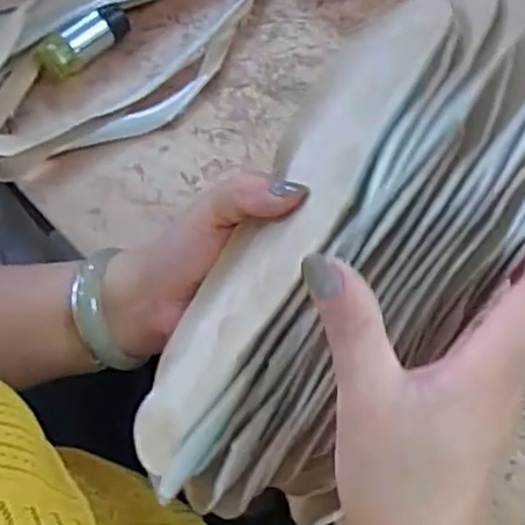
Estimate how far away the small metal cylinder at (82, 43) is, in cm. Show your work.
Opposite edges: (39, 68), (128, 16)
Real span ≈ 8.6 cm
Span in the image = sqrt((128 - 39)^2 + (68 - 16)^2) = 103 px
Focal length ≈ 710 px
Distance from the camera = focal length * real span / span in the image = 710 * 8.6 / 103 = 59.3 cm
